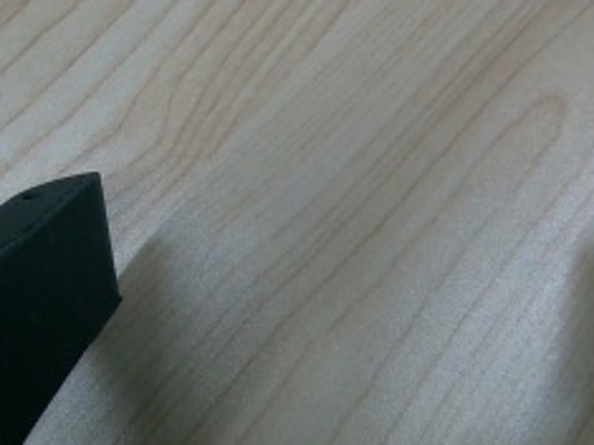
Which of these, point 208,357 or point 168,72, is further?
point 168,72

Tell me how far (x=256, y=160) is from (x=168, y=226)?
0.021 m

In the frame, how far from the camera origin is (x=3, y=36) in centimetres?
12.2

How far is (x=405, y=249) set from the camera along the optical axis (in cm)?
9.9

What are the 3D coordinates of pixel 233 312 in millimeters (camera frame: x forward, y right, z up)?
(97, -11, -15)

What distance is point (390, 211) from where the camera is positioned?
0.102 meters

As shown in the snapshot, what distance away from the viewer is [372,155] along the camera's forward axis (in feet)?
0.348

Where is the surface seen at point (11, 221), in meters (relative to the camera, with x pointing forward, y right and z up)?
(0.072, -0.036, 0.000)

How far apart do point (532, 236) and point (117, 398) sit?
0.253ft

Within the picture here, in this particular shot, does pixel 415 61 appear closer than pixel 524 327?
No

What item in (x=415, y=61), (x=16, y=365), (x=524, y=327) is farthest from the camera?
(x=415, y=61)

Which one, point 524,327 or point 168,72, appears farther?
point 168,72

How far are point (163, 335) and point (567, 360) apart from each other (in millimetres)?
68

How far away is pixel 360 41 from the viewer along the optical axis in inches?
4.56

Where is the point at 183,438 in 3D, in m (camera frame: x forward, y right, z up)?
(0.090, -0.018, -0.034)

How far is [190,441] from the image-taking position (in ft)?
0.295

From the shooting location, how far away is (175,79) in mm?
115

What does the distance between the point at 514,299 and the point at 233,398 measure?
5.1 cm

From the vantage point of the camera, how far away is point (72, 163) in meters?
0.110

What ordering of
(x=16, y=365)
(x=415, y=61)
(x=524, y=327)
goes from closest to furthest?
(x=16, y=365)
(x=524, y=327)
(x=415, y=61)

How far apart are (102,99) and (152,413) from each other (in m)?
0.063

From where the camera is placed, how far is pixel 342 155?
0.349 feet

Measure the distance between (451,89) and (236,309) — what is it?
0.202 ft
